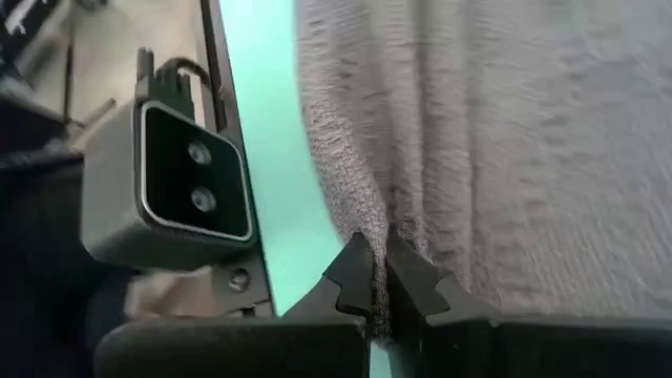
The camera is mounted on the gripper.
The spot at pixel 502,42 is it farther from camera than the spot at pixel 261,23? Answer in JSON. Answer: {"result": false}
The spot at pixel 575,212 or the spot at pixel 234,51, farther from camera? Answer in JSON. Answer: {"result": "spot at pixel 234,51"}
please estimate depth for the spot at pixel 606,259
I need it in centimeters. Answer in JSON. Answer: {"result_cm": 9.2}
Estimate the distance from the camera to the spot at pixel 550,77. I need it in centimeters. Answer in JSON. Answer: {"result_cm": 10.6}
What's the z-distance of the spot at pixel 611,59 from the camera? I need it in centimeters. Answer in JSON. Answer: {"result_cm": 10.2}
